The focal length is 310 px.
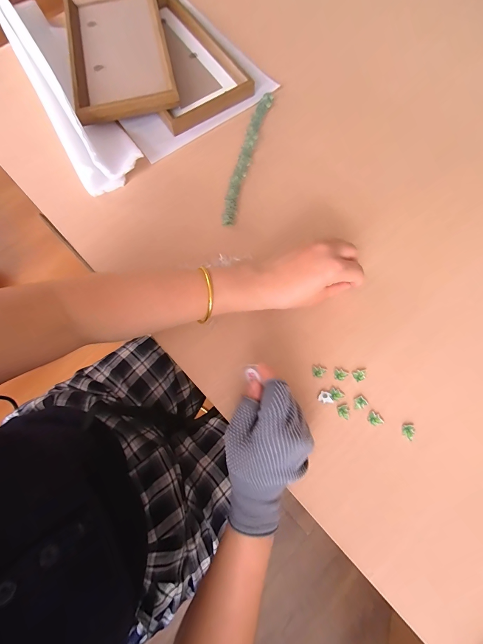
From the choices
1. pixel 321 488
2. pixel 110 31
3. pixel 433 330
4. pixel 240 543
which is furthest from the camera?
pixel 110 31

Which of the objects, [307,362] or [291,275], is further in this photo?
[307,362]

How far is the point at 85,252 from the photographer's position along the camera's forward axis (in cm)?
41.6

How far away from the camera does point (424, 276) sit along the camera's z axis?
397mm

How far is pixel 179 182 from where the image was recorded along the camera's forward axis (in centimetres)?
44.3

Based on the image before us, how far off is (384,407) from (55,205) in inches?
19.82

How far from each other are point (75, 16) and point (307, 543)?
4.546ft

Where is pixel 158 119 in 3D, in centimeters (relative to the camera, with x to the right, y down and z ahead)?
(-12.6, -30.7, 46.3)

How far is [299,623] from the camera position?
2.924ft

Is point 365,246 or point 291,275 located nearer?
point 291,275

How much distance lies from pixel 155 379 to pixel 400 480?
0.393 m

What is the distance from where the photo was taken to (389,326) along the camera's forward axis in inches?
15.01

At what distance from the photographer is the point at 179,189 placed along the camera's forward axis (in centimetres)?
44.1

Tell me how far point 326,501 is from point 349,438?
0.071 meters

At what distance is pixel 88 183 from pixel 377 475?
0.513 metres

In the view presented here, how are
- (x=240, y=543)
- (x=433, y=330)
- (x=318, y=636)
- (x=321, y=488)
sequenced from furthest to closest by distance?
(x=318, y=636) → (x=433, y=330) → (x=321, y=488) → (x=240, y=543)

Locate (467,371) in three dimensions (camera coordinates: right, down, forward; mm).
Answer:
(267, 59, 361)

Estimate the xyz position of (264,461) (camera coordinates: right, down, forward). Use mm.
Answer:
(21, 127, 278)

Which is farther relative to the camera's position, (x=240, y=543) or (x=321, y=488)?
(x=321, y=488)

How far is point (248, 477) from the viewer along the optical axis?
28.7 cm

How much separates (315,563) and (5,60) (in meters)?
1.411

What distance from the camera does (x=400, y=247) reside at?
0.407 metres

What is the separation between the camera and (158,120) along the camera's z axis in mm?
464
